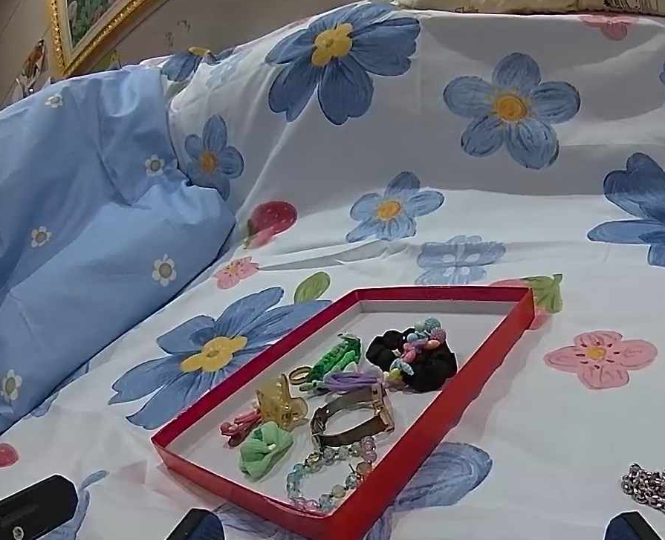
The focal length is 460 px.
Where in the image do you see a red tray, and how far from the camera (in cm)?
[416, 440], 24.4 cm

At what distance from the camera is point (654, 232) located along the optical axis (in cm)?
44.7

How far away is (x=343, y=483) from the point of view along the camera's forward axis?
25.1 cm

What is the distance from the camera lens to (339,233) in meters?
0.70

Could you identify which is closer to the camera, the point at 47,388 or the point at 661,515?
the point at 661,515

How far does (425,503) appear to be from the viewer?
0.694 feet

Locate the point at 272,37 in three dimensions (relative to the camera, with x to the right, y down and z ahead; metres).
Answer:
(-0.134, -0.467, 0.824)

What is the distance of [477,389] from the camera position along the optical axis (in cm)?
30.2

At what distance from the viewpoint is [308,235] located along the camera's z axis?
2.434 feet

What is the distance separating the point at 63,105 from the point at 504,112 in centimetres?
89.7

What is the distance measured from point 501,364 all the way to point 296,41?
65.8 centimetres

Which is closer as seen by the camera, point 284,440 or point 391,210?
point 284,440

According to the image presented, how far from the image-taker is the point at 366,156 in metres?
0.70

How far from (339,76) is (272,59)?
0.517ft

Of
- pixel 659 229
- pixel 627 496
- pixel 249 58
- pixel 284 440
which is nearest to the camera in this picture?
pixel 627 496

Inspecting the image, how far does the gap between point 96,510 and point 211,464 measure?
11.3cm

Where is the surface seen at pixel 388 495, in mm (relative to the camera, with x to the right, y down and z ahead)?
(28, 119, 220)

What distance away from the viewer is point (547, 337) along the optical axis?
344 mm
